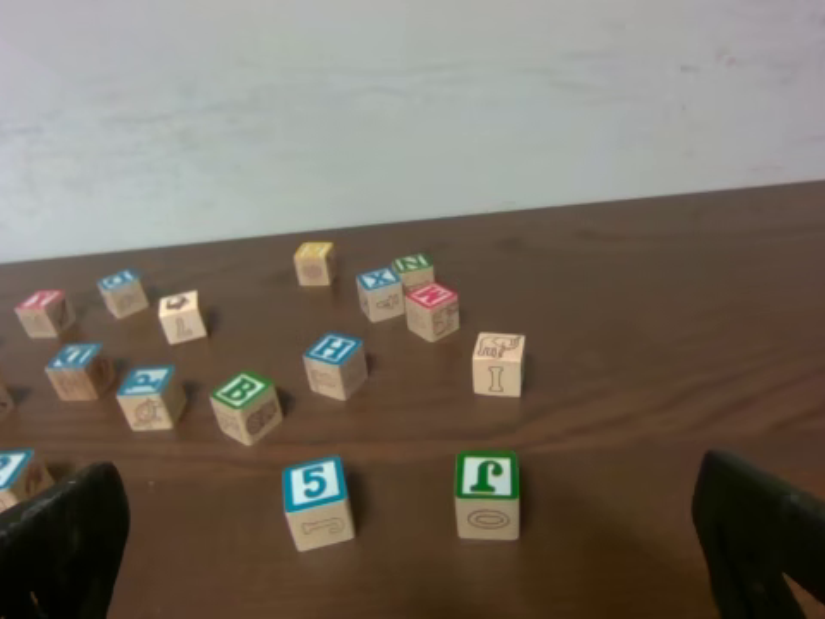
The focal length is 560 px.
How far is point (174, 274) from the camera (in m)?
0.571
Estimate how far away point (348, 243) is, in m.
0.593
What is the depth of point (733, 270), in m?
0.470
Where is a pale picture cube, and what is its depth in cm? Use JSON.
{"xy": [243, 398], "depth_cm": 33.8}
